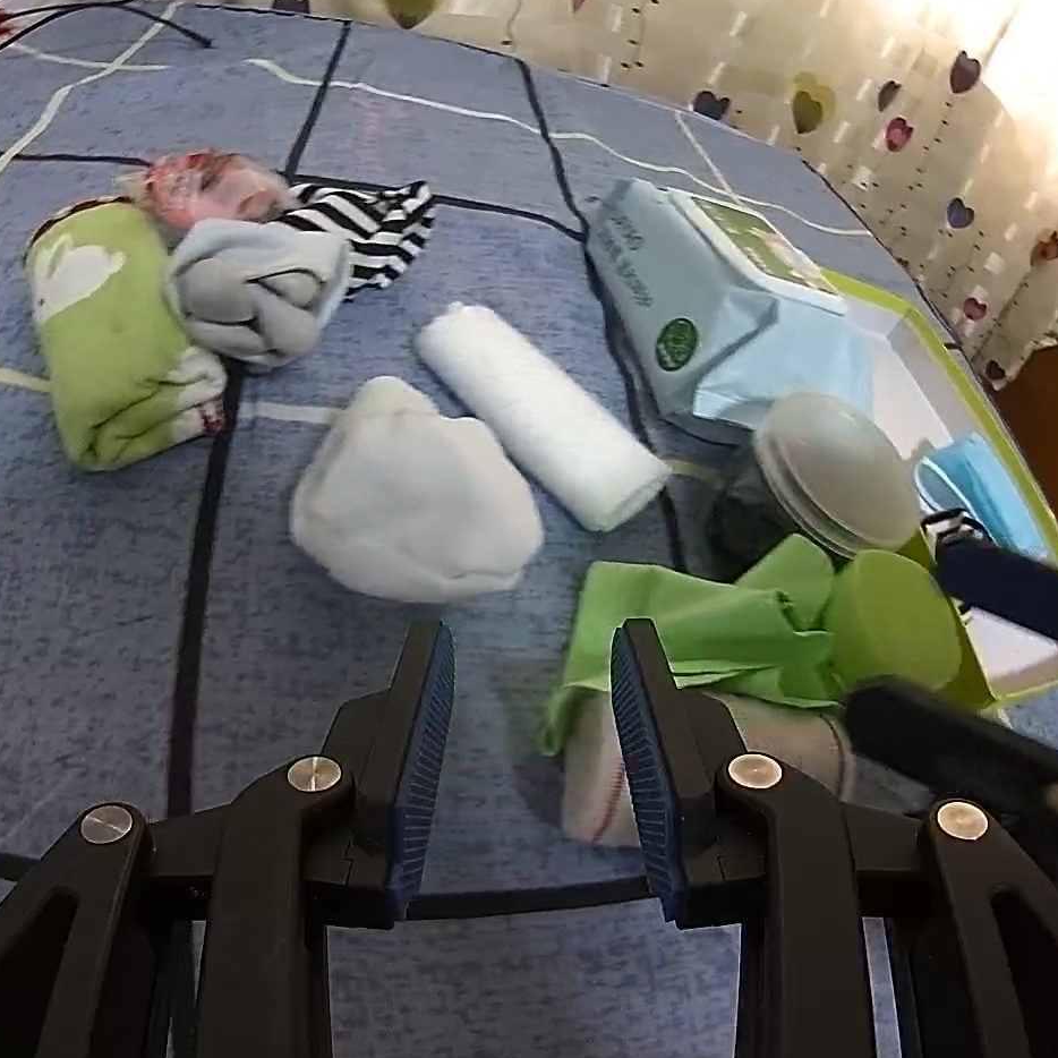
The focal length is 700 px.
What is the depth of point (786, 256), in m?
0.297
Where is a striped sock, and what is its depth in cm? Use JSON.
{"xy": [373, 231], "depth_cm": 26.7}
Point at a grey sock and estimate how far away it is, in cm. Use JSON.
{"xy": [259, 293], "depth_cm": 19.2}
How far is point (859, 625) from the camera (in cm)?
18.3
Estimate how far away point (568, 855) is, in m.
0.170
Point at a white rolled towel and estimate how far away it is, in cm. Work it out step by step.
Pixel: (543, 412)
Endpoints: (433, 318), (641, 510)
Size in the image = sqrt((641 - 433)^2 + (510 - 318)^2) = 283 px
True size: about 10.5 cm
Distance = focal length * true size / size in the image = 700 * 10.5 / 283 = 26.0 cm
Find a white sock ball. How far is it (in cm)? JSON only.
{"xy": [418, 497], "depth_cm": 17.4}
